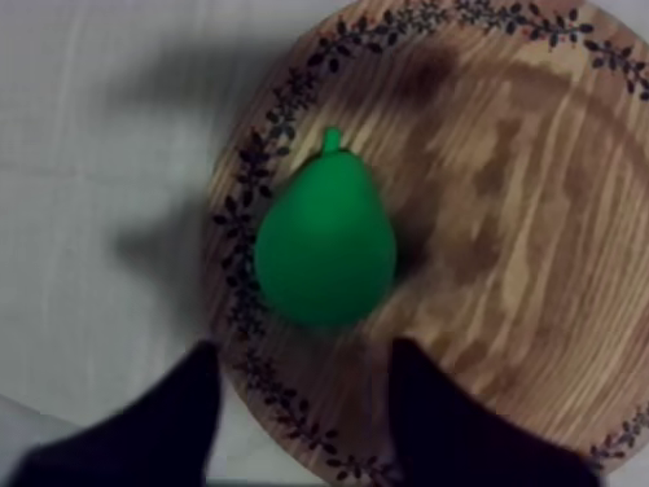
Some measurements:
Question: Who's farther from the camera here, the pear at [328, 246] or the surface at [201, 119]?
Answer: the surface at [201, 119]

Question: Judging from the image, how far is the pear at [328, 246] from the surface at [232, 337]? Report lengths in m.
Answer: 0.090 m

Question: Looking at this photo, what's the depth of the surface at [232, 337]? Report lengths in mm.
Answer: 264 mm

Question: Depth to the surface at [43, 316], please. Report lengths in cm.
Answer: 28.4 cm

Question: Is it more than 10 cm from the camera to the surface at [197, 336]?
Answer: yes

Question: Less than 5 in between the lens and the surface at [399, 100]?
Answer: no

